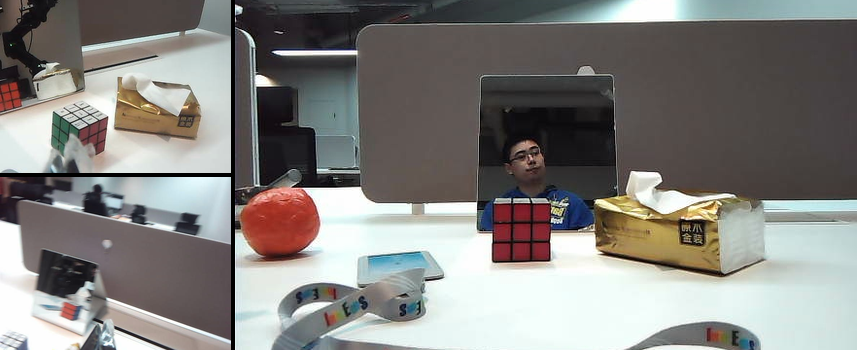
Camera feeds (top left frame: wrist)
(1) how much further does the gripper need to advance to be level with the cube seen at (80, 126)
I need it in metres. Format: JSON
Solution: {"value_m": 0.202}
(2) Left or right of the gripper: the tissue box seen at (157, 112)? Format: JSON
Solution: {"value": "right"}
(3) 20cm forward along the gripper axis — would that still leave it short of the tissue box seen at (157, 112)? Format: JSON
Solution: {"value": true}
